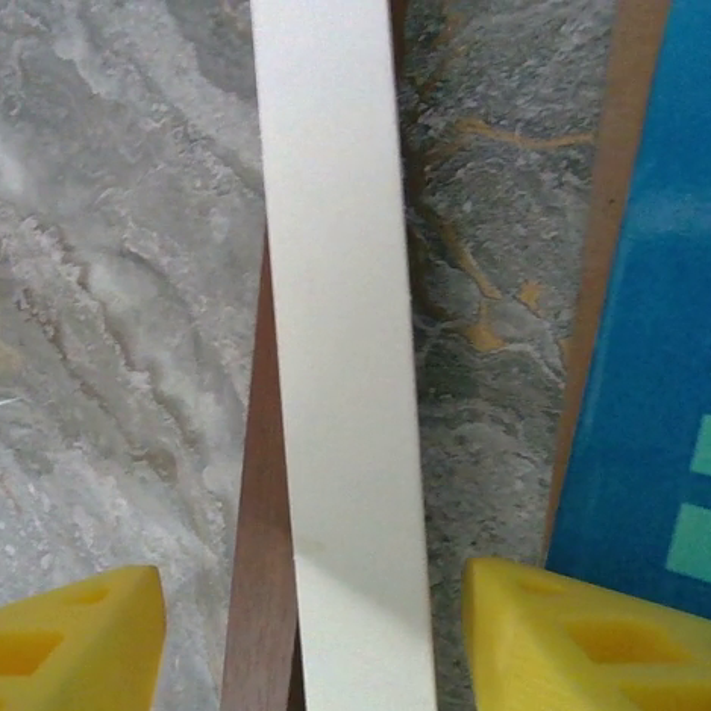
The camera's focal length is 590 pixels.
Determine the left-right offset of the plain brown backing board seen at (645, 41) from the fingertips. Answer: 4.8 centimeters to the right.
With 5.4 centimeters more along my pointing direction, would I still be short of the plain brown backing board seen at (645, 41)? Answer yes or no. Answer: No.
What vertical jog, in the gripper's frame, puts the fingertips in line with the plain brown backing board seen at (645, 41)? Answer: 7.8 centimeters up.
